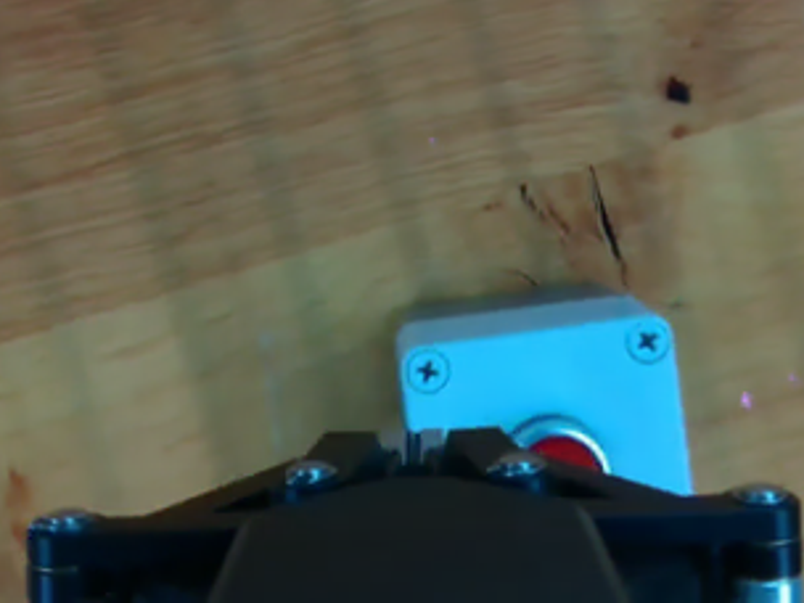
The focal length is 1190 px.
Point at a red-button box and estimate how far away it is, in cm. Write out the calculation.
Pixel: (532, 398)
Edge pixels: (396, 334), (680, 399)
Size in pixels = √((680 − 396)² + (399 − 334)²) = 291 px
Real size ≈ 8.0 cm
Distance from the camera = focal length × real size ÷ size in pixels = 1190 × 8.0 ÷ 291 = 32.7 cm
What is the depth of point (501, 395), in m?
0.321
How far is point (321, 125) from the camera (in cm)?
40.2
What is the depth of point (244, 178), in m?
0.401
